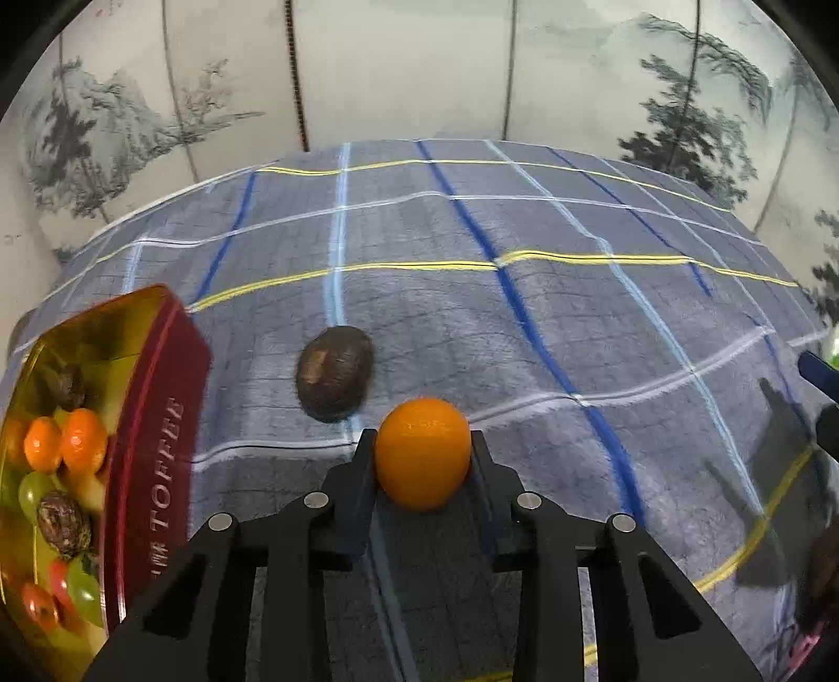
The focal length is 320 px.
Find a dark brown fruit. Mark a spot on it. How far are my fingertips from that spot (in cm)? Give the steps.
Where the fingertips would meet: pixel (420, 439), depth ≈ 13.1 cm
Dark brown fruit: pixel (336, 363), depth ≈ 12.0 cm
Forward = object depth - fingertip depth = 12.0 - 13.1 = -1.1 cm
Right of the fingertips ≈ -3.2 cm
Down from the fingertips ≈ -3.2 cm
Straight-line distance = √(forward² + right² + down²) = √((-1.1)² + (-3.2)² + (-3.2)²) = 4.7 cm
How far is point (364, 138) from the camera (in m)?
0.637
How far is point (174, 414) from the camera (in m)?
0.111
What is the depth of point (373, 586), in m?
0.093
